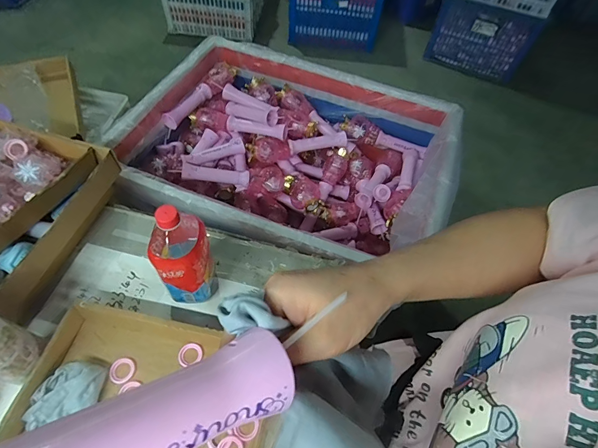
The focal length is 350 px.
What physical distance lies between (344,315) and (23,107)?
4.089 feet

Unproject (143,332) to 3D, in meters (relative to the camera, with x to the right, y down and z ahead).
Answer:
(-0.261, 0.182, 0.585)

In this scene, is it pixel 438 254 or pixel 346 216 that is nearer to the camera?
pixel 438 254

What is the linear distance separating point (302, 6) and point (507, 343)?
2565mm

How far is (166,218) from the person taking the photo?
467mm

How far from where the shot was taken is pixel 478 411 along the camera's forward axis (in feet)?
0.68

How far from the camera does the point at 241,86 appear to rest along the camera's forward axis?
1.17 m

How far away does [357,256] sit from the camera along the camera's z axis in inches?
28.30

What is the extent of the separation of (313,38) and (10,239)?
2.41m

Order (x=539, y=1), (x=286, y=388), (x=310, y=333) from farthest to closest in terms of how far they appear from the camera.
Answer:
(x=539, y=1) → (x=310, y=333) → (x=286, y=388)

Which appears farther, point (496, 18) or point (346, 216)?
point (496, 18)

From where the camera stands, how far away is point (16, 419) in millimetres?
487

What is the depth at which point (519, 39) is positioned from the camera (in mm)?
2105

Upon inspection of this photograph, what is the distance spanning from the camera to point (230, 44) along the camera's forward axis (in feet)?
3.84

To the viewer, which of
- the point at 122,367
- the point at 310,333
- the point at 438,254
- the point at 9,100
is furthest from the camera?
the point at 9,100

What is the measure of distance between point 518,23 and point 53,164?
2.48 metres

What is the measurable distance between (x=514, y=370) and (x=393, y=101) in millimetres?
1006

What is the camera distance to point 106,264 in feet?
2.17

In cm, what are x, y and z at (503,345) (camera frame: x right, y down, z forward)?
(13.3, 7.9, 22.7)

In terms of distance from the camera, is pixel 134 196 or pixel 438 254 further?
pixel 134 196

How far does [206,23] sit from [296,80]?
173.6 centimetres

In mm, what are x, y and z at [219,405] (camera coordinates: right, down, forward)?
(-39, 88, 170)

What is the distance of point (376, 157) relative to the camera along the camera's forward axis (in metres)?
1.19
